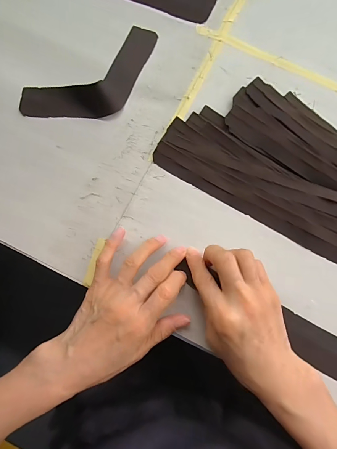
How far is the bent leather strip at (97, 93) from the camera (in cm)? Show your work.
Endpoints: (21, 114), (158, 37)
Actual size ≈ 20.2 cm
Apparent size = √((158 - 21)² + (114 - 37)²) = 157 px
Focal length ≈ 280 px
Distance from the camera = focal length × actual size / apparent size = 280 × 20.2 / 157 = 36.0 cm
